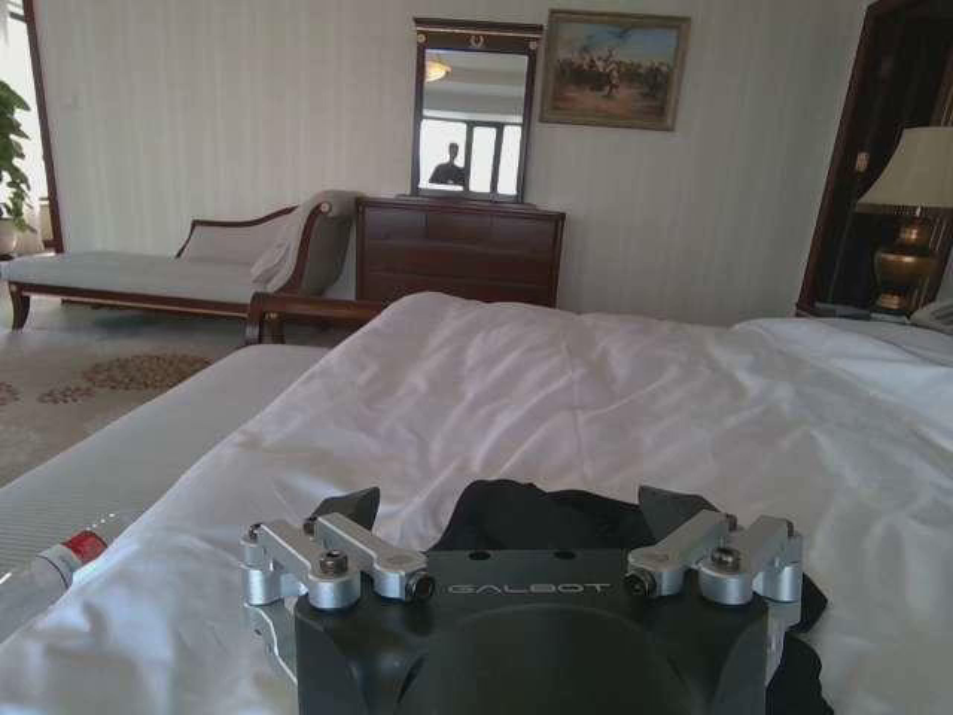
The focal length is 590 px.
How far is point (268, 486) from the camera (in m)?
0.61
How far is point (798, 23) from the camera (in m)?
3.21
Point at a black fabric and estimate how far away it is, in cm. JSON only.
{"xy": [498, 514], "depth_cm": 56.8}
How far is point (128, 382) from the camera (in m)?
2.64
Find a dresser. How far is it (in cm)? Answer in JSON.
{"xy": [468, 249], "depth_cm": 321.2}
